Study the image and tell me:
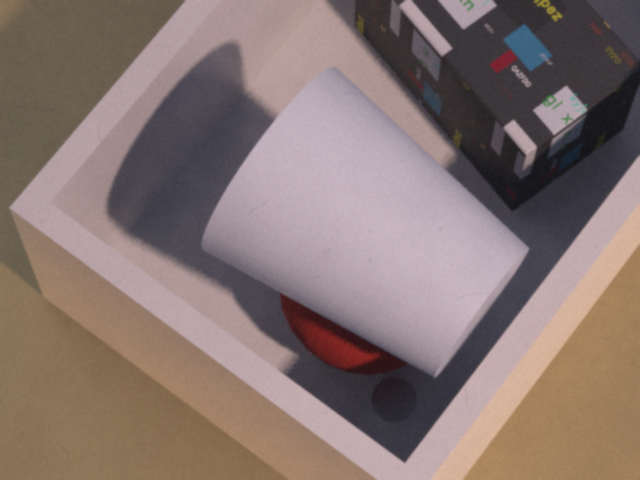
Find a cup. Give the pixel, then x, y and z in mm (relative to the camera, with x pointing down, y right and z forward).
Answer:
(364, 227), at (-5, 17, 856)

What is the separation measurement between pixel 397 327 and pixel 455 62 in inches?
6.00

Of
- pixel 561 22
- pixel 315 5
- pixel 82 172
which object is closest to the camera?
pixel 82 172

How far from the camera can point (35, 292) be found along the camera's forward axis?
1.014 metres

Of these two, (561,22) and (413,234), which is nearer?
(413,234)

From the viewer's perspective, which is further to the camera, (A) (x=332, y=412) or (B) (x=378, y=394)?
(B) (x=378, y=394)

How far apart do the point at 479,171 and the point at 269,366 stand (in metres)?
0.192

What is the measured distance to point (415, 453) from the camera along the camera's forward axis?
2.848 ft

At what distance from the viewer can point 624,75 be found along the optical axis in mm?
965

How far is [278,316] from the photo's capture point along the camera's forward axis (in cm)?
100.8

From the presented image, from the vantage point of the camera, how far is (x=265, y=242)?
0.866 metres

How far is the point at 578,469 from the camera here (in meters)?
0.989

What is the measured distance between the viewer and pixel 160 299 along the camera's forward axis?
88.8cm

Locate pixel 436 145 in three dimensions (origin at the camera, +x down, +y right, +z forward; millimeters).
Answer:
(-44, 54, 1034)

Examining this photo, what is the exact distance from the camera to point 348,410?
3.261 feet

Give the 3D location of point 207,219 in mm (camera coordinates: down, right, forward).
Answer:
(-9, -51, 1023)

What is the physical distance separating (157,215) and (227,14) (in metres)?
0.117

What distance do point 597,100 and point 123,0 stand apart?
0.240 m
